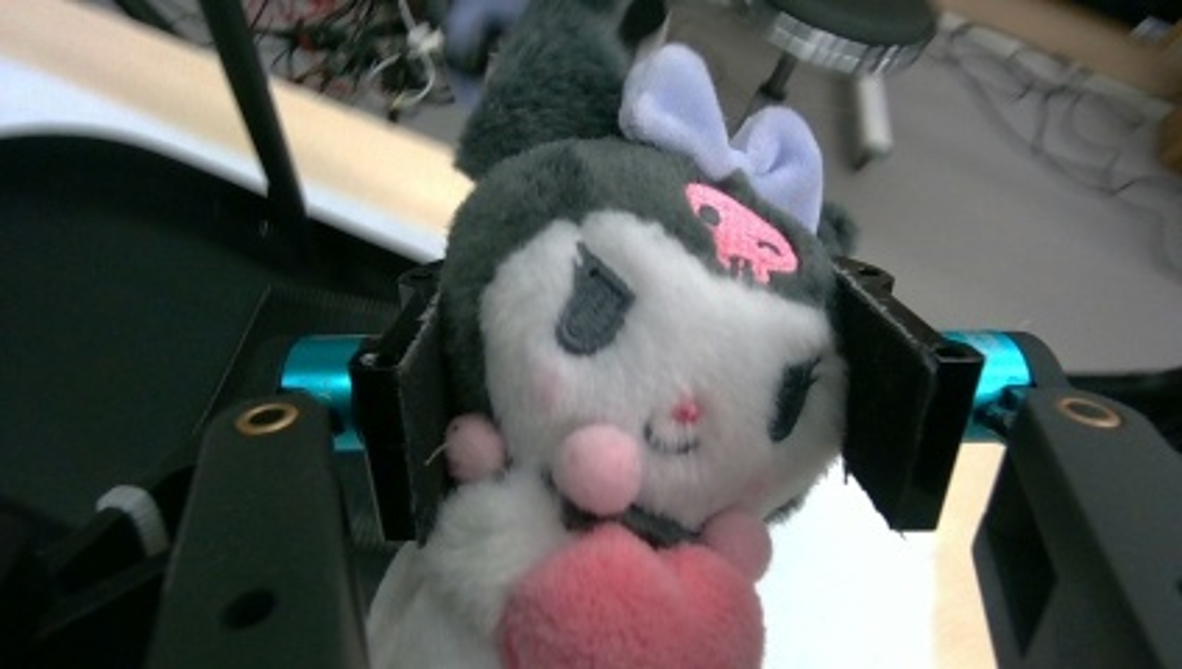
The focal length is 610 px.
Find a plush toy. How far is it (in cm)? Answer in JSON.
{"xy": [634, 308], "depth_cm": 8.2}
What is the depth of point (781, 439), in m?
0.087
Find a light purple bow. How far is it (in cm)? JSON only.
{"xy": [670, 112], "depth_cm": 9.7}
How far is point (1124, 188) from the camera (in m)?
1.661
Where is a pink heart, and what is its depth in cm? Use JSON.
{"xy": [623, 606], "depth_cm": 6.7}
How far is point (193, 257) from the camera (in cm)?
26.5
